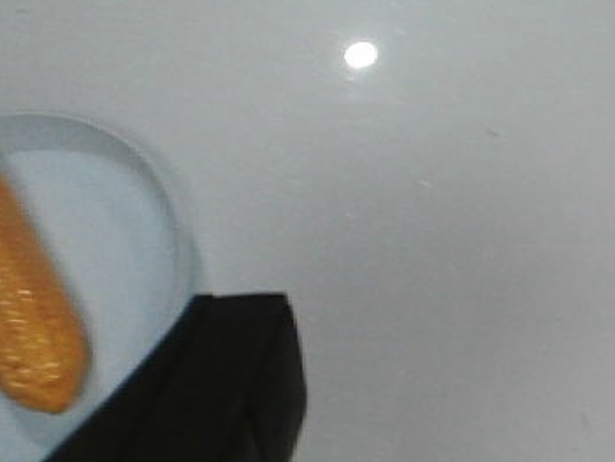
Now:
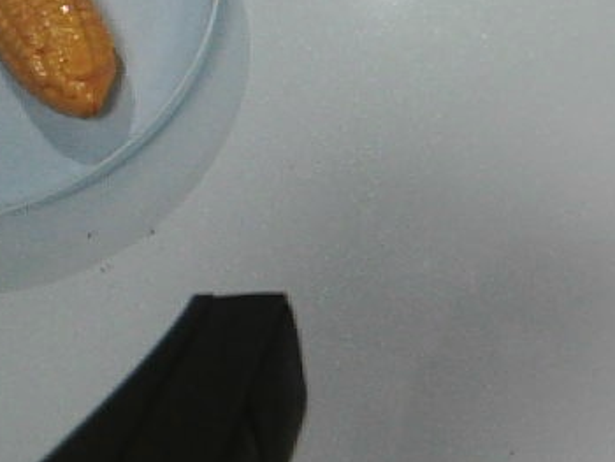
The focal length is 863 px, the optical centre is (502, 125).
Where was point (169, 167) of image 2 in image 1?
hidden
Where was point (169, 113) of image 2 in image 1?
hidden
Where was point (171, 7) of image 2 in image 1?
[133, 290]
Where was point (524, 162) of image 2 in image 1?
[455, 427]
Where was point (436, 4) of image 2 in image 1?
[373, 273]
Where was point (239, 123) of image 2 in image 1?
hidden
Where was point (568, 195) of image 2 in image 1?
[494, 458]
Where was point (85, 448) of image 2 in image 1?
on the gripper
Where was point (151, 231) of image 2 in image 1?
out of view
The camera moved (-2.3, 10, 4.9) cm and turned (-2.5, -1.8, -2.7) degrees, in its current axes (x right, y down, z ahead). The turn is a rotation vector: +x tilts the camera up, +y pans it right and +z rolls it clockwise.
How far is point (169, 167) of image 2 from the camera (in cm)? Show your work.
Same point in image 1: hidden, so can't triangulate
Depth by eye: about 33.9 cm
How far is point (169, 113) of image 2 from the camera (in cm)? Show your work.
Same point in image 1: hidden, so can't triangulate
Depth by eye: about 34.1 cm
